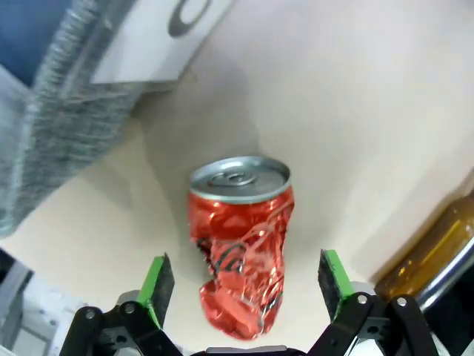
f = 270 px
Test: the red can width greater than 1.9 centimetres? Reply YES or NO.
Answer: YES
